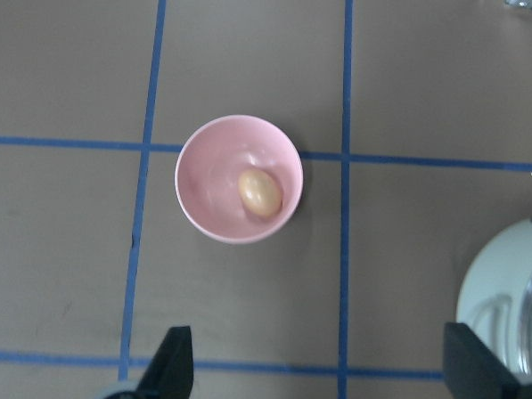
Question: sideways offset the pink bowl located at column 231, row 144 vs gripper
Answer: 7.1 cm to the left

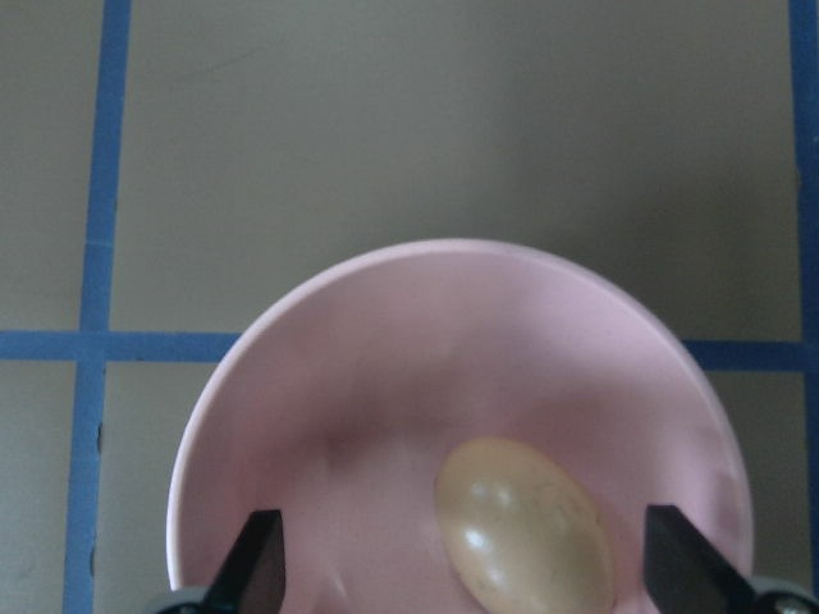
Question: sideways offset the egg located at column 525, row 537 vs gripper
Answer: 1.8 cm to the right

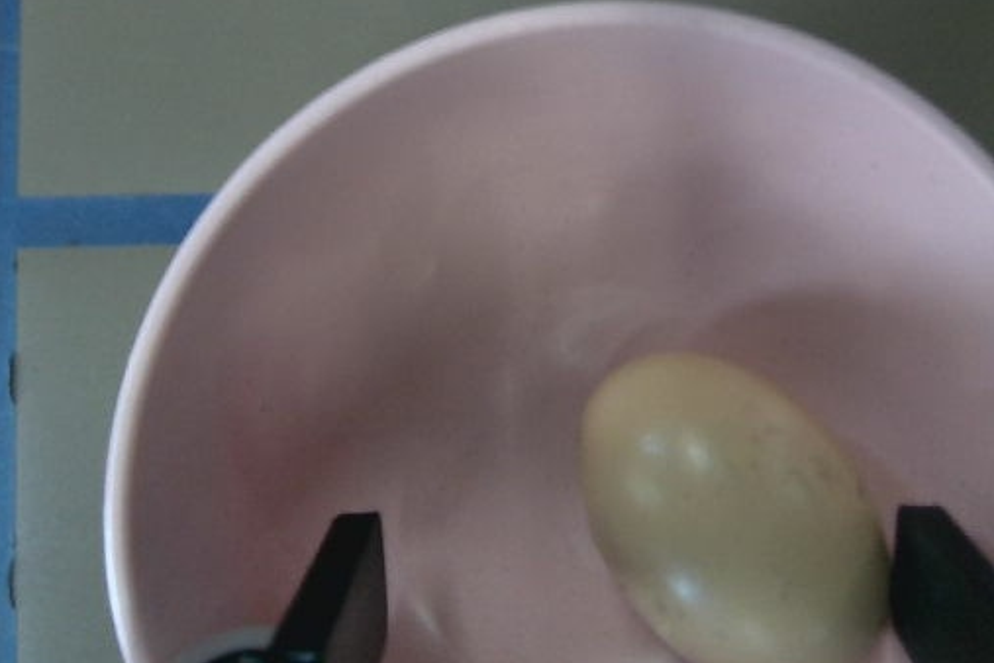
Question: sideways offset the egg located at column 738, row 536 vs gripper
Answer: 1.4 cm to the right

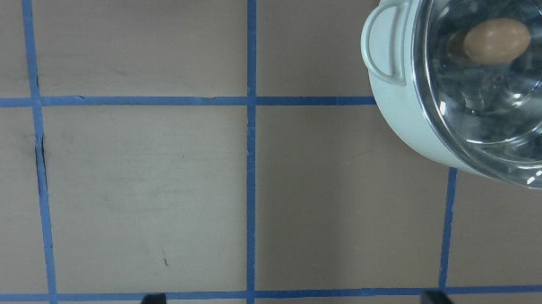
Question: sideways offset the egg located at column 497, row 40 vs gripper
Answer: 21.4 cm to the right

